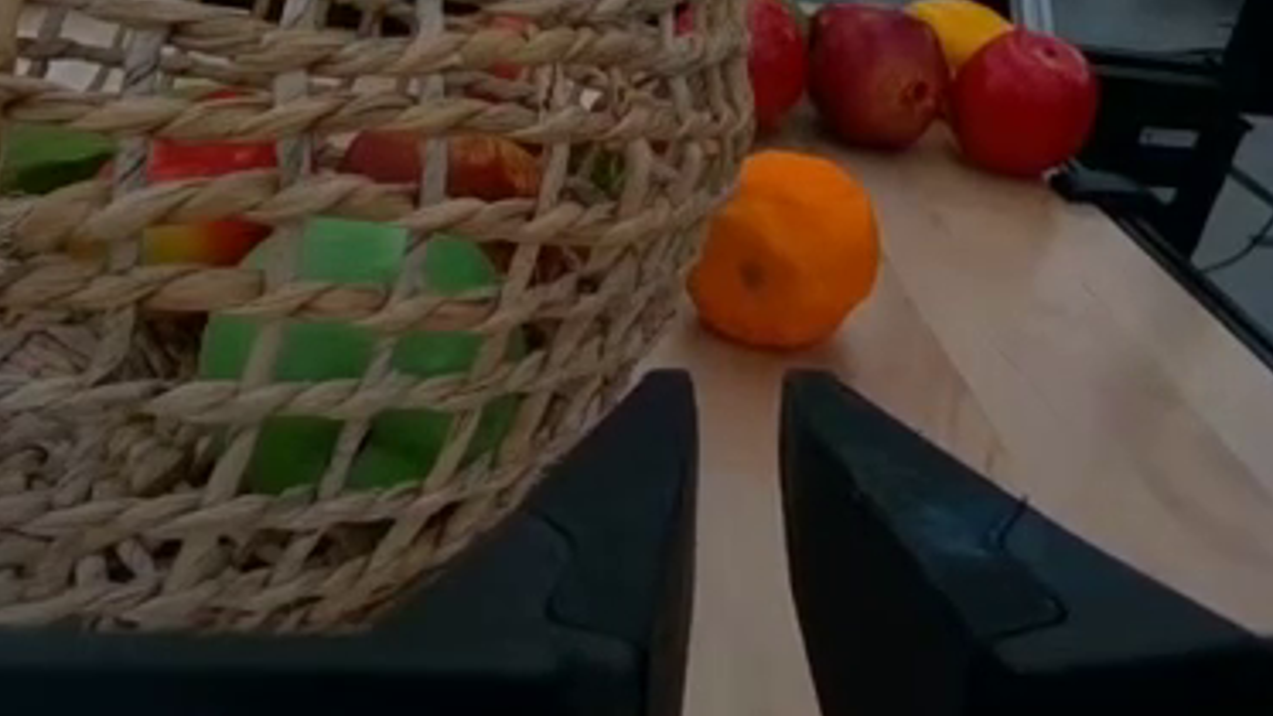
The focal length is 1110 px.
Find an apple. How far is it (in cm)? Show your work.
Location: (875, 52)
Opposite edges: (878, 5), (878, 148)
Apparent span = 148 - 5 = 143 px
Physical span ≈ 8.5 cm
Depth = focal length * physical span / apparent span = 1110 * 8.5 / 143 = 66.0 cm
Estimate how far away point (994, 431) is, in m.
0.40
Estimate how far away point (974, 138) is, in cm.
62.7
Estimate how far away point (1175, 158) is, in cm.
77.5
